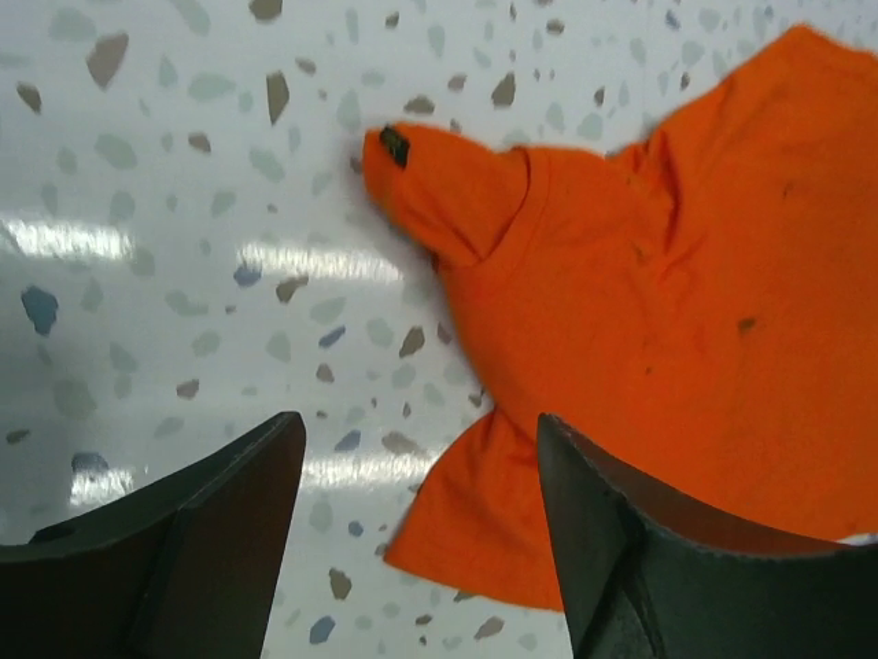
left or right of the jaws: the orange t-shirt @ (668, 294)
right
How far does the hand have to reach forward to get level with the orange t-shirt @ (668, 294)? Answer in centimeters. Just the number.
19.5
